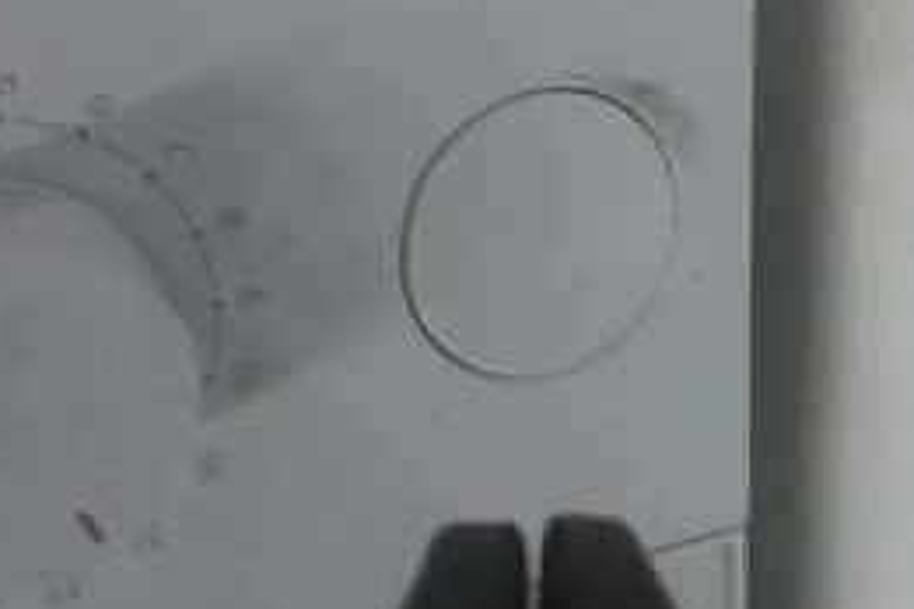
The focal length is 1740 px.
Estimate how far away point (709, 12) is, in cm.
20.2
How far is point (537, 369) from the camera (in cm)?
20.7
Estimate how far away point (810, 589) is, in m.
0.25
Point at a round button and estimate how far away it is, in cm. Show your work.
Location: (541, 229)
Endpoints: (509, 381), (572, 87)
Apparent size = √((572 − 509)² + (381 − 87)²) = 301 px
Real size ≈ 3.6 cm
Distance = focal length × real size ÷ apparent size = 1740 × 3.6 ÷ 301 = 20.8 cm
